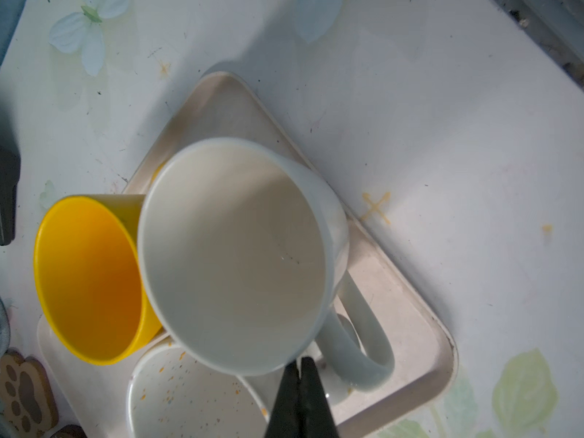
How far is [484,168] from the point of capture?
0.147 meters

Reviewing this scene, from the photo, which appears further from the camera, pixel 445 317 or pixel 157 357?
pixel 445 317

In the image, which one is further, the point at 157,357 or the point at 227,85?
the point at 227,85

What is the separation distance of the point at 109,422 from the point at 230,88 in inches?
14.59

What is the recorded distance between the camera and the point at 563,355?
0.138 m

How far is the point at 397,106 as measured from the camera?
16.2 cm

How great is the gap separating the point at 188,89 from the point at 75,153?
15.9 cm

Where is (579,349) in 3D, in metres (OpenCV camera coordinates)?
(0.167, 0.070, 0.135)

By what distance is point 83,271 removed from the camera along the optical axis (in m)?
0.155

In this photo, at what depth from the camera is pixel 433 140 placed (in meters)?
0.156

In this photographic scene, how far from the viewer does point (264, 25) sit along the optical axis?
0.190m

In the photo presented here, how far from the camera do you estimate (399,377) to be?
0.553 feet

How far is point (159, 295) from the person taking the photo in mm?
105

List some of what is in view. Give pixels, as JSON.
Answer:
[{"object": "plain cream cup", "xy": [233, 254]}]

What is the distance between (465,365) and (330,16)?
0.777 feet

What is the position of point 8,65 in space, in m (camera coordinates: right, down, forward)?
(-0.324, -0.164, 0.298)

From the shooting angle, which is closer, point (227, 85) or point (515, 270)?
point (515, 270)

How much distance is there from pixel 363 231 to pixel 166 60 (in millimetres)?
216
